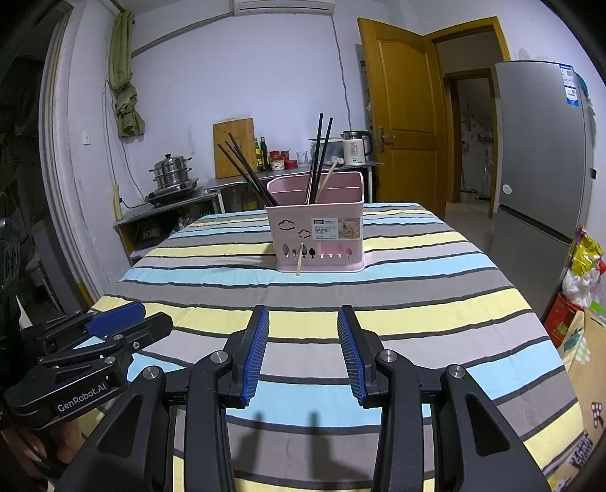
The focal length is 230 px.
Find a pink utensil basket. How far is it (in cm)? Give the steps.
Position in the image: (329, 226)
Endpoints: (269, 222), (362, 221)
Size in the image = sqrt((362 - 269)**2 + (222 - 221)**2) = 93 px
Actual size ~ 13.8 cm
Distance = focal length * actual size / size in the image = 230 * 13.8 / 93 = 34.1 cm
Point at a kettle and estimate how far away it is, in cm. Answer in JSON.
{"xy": [354, 149], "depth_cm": 139.2}
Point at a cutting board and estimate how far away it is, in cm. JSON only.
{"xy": [242, 130], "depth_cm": 152.4}
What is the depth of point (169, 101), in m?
1.30
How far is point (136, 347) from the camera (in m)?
0.11
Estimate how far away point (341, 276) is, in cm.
34.3
